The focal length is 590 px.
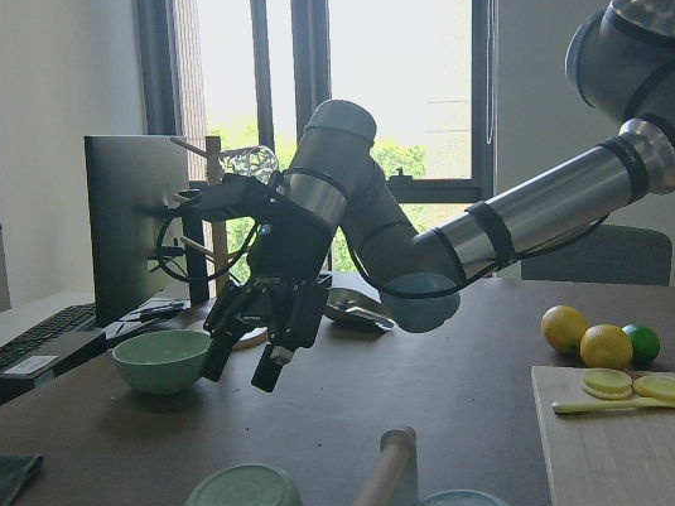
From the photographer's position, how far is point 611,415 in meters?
0.650

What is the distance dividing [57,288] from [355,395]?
2181 millimetres

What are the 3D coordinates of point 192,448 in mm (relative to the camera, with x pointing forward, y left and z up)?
(654, 159, -214)

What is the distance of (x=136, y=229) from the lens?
1127mm

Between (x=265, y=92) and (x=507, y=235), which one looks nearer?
(x=507, y=235)

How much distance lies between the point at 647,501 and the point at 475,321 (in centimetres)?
54.8

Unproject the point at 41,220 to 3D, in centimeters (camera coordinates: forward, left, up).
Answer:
(246.7, 123.0, 13.7)

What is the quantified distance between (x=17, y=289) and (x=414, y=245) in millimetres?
2203

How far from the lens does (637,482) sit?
53.0 cm

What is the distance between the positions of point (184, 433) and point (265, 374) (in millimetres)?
202

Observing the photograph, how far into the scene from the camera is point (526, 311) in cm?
108.8

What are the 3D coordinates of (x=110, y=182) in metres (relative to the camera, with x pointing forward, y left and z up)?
(1.015, 0.389, 0.121)

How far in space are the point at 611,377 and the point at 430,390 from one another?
22.5 cm

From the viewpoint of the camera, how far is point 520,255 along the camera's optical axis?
2.001 feet

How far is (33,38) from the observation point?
2416 millimetres

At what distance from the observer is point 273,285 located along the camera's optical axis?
56.9 cm

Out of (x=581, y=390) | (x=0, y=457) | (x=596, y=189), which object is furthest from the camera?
(x=581, y=390)

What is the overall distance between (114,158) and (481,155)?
2.029m

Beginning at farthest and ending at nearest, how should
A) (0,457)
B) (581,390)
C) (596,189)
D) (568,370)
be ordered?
1. (568,370)
2. (581,390)
3. (0,457)
4. (596,189)

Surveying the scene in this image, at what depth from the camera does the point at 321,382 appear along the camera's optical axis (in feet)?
2.656

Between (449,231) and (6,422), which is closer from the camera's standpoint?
(449,231)

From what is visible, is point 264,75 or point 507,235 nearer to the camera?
point 507,235

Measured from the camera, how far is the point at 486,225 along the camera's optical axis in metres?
0.597
